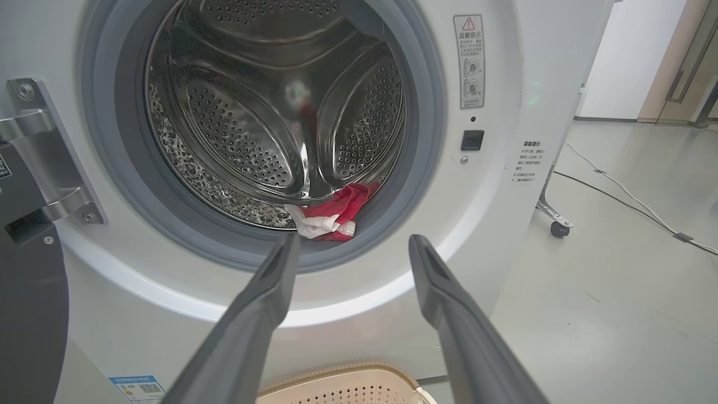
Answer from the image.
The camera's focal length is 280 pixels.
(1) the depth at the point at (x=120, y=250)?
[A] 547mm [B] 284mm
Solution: [B]
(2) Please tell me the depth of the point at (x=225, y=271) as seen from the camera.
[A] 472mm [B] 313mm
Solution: [B]
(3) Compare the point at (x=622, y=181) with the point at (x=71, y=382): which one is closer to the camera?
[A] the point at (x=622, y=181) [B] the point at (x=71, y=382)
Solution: [B]
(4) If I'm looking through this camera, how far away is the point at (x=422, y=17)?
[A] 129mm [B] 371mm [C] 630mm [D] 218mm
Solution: [D]
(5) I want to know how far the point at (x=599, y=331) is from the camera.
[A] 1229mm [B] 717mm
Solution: [B]
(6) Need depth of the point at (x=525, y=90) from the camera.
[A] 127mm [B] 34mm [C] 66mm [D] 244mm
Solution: [D]
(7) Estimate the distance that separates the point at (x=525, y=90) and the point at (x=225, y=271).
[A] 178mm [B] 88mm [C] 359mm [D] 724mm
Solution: [C]
